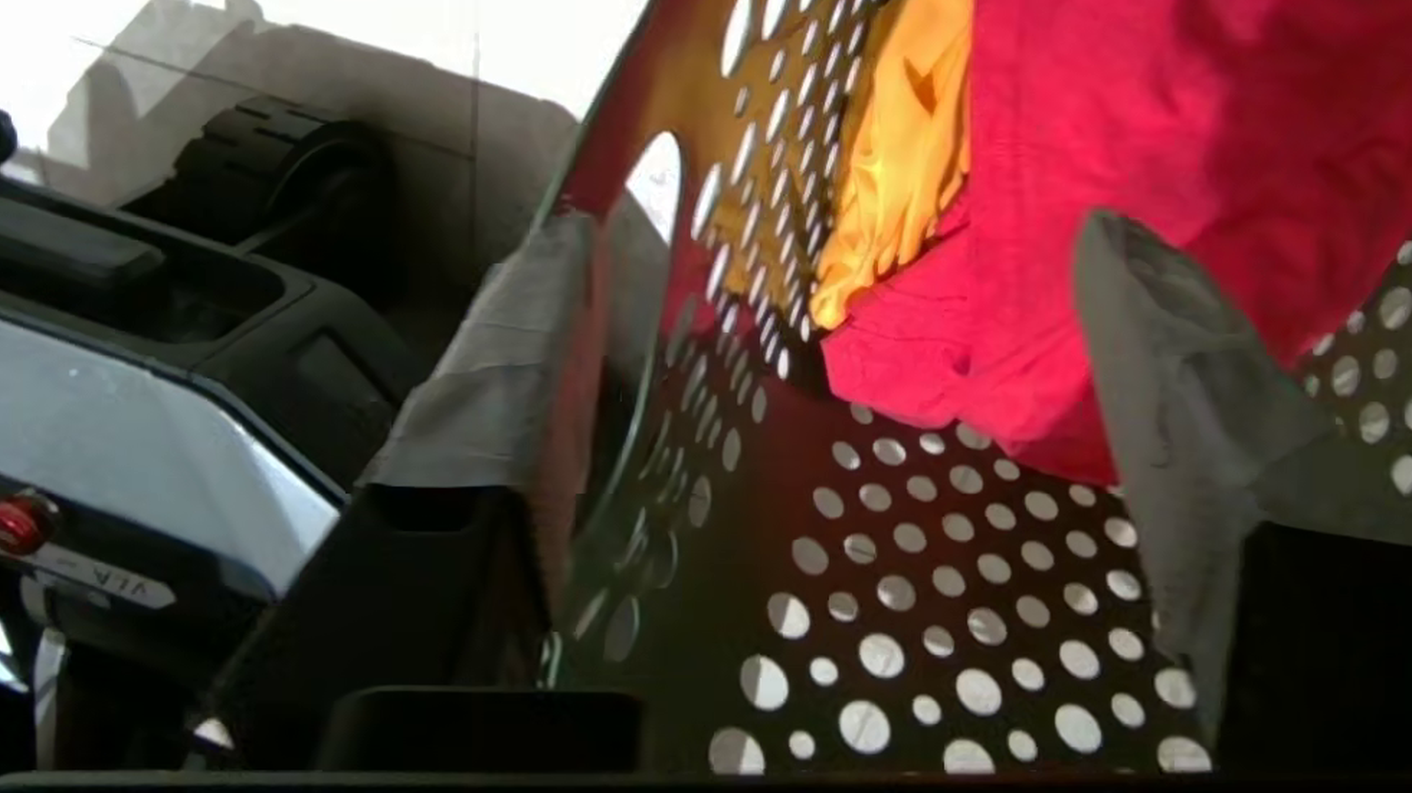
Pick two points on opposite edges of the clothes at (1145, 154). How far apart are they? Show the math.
Real size ~ 17.3 cm
Endpoints: (970, 85), (1393, 252)
Size in pixels = sqrt((1393 - 970)**2 + (252 - 85)**2) = 455 px
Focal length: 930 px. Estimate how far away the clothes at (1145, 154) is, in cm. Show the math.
Depth = focal length * real size / size in pixels = 930 * 17.3 / 455 = 35.4 cm
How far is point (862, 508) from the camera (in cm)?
35.6
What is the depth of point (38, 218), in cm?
41.1
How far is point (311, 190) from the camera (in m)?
0.509
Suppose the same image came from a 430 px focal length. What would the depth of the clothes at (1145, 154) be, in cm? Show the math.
Depth = focal length * real size / size in pixels = 430 * 17.3 / 455 = 16.3 cm
